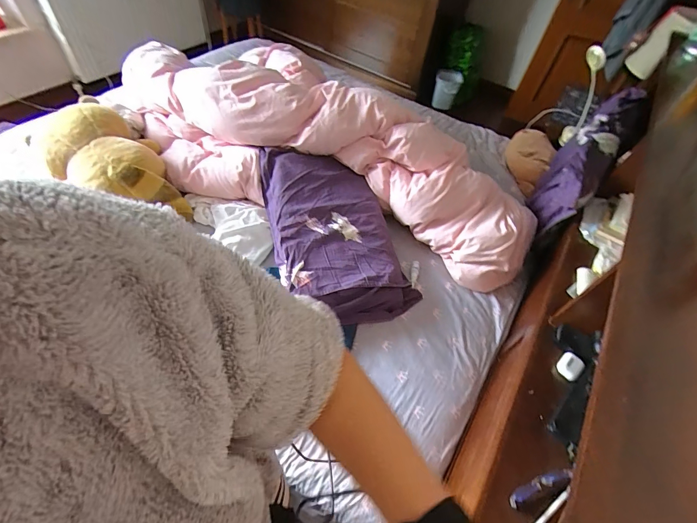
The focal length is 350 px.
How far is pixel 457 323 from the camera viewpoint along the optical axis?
1.061 m

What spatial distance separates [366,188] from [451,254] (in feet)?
1.210

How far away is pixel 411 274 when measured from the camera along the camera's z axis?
116.4 centimetres

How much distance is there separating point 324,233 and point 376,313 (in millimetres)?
295

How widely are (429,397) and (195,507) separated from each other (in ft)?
2.674

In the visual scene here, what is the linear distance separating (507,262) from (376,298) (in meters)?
0.429

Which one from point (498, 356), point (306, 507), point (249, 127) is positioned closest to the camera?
point (306, 507)

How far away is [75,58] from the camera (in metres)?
2.044

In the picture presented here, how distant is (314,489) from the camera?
0.814 meters

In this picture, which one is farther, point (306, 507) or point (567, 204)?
point (567, 204)

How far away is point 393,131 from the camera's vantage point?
114.6 cm

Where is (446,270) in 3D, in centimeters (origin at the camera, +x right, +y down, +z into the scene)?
(32.8, 3.0, 117.9)

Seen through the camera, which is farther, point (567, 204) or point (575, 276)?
point (567, 204)

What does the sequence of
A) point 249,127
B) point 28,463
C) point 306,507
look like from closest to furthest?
1. point 28,463
2. point 306,507
3. point 249,127

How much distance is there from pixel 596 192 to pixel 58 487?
136.6 cm

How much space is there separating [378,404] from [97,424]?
8.88 inches

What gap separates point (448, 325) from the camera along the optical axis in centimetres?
105.5

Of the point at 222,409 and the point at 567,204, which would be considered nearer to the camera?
the point at 222,409

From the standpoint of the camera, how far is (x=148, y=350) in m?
0.153

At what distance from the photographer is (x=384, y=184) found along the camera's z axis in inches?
48.00

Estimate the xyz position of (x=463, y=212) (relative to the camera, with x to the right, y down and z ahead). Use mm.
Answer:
(370, -158, 1134)

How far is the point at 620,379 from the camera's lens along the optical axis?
0.428 m

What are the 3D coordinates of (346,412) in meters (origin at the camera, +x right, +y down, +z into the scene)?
(-0.002, 0.137, 0.320)
